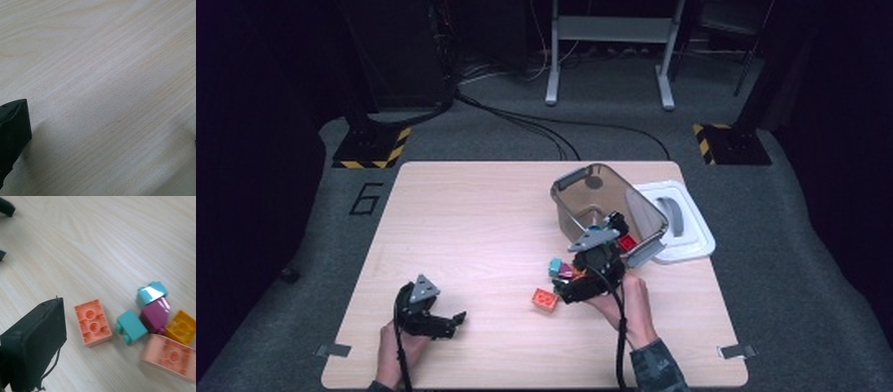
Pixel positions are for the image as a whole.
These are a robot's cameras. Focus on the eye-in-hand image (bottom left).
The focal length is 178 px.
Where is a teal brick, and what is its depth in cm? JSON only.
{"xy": [131, 326], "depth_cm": 19.3}
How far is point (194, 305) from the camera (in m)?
0.240
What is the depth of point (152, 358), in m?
0.190
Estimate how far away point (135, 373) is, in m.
0.202
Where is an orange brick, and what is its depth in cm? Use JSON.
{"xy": [93, 322], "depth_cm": 20.3}
